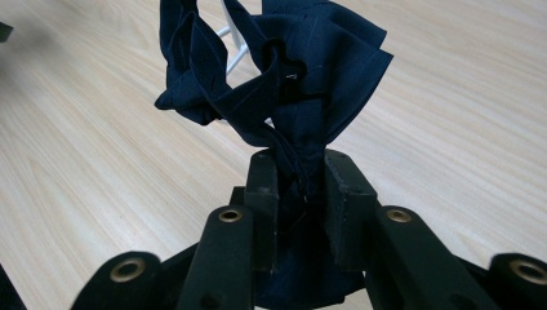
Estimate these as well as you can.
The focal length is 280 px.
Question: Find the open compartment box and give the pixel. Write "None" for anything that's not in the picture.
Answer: None

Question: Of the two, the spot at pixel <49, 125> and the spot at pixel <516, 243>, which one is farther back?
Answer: That would be the spot at pixel <49, 125>.

